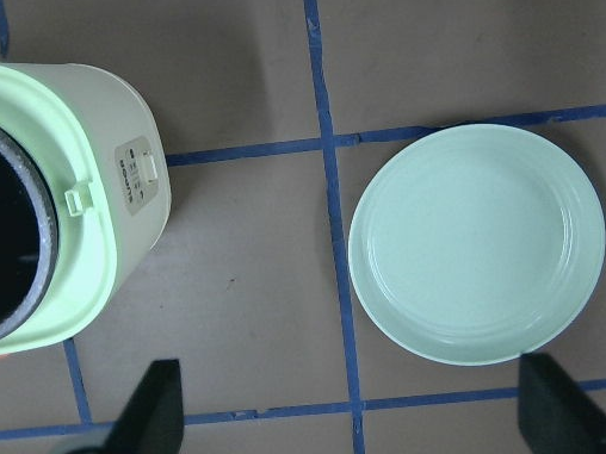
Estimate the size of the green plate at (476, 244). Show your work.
True size ≈ 20.0 cm
Edge pixels: (350, 244), (604, 244)
Size in pixels = 604 − 350 = 254 px
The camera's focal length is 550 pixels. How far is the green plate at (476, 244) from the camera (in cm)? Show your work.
Distance = focal length × true size / size in pixels = 550 × 20.0 / 254 = 43.3 cm
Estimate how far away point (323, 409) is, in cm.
49.3
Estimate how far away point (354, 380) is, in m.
0.49
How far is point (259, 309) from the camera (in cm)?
47.6
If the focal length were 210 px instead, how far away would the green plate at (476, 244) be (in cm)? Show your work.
Distance = focal length × true size / size in pixels = 210 × 20.0 / 254 = 16.5 cm
